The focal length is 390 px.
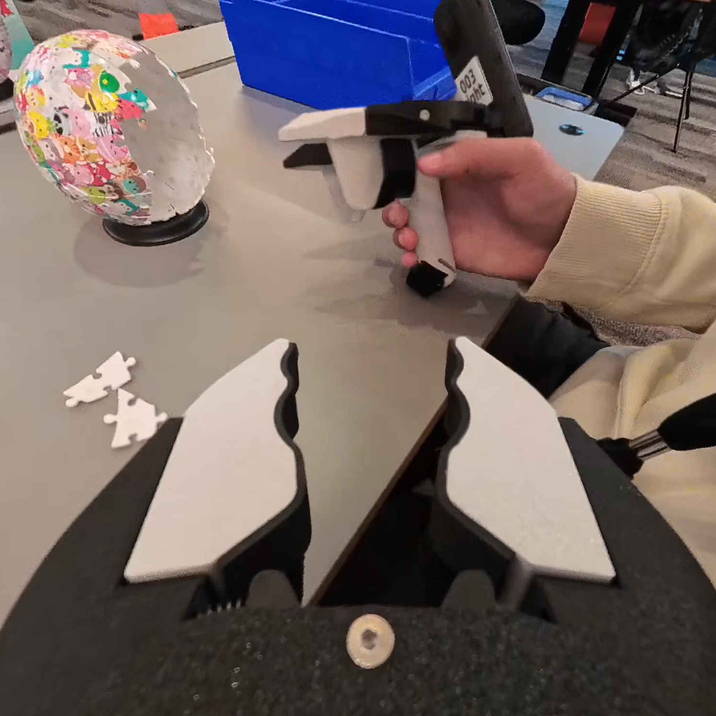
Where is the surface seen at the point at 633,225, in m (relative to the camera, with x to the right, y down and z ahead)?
(0.181, -0.086, 0.248)

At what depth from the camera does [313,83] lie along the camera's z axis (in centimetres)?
52.8

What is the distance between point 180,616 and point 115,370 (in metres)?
0.254

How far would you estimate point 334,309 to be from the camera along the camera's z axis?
1.029 feet

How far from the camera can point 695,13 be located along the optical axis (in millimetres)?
1198

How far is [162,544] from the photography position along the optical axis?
0.212ft

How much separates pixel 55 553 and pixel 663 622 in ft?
0.303

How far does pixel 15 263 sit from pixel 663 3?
205.0cm

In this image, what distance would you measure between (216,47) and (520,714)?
0.902m

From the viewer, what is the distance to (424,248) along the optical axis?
11.57 inches

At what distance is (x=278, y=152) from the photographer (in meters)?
0.471

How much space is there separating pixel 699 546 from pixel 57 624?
0.241 meters

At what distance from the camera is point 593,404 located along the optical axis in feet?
0.923

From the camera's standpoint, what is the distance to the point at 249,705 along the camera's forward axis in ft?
0.141

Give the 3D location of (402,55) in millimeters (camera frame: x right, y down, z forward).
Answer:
(52, -331, 437)

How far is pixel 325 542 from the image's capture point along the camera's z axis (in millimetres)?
204

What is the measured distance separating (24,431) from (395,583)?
0.771 ft

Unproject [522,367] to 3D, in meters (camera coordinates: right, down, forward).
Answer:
(0.179, 0.011, 0.409)
